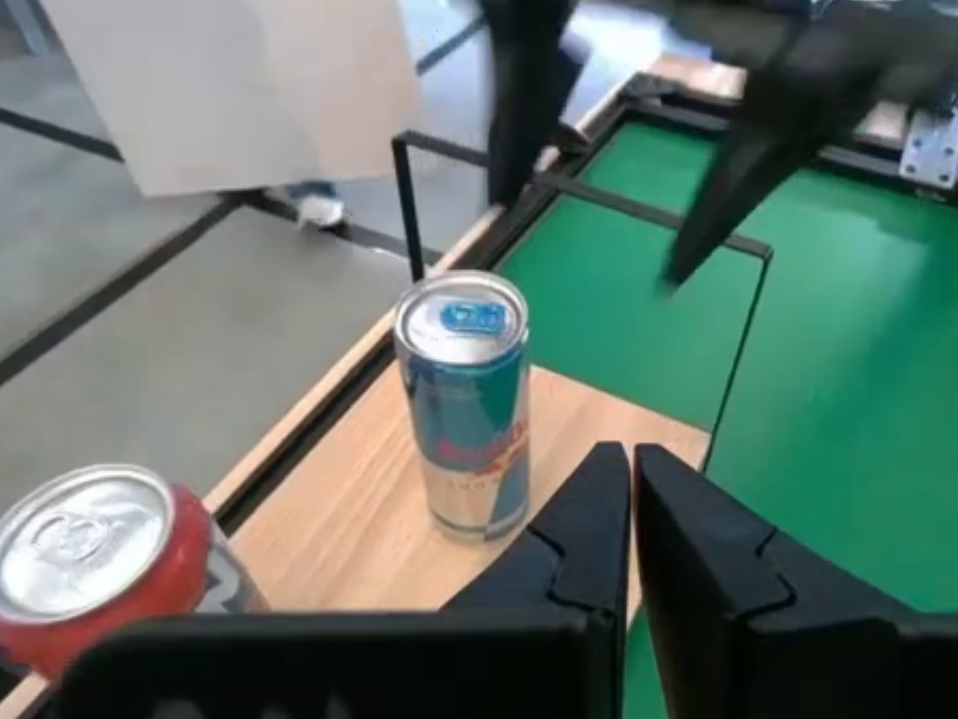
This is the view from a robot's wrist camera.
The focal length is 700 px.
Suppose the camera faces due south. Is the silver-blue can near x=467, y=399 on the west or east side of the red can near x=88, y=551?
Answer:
West
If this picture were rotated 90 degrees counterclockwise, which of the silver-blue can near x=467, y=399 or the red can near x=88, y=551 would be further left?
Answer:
The silver-blue can
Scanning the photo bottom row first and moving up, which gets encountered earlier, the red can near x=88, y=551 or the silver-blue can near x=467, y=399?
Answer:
The red can
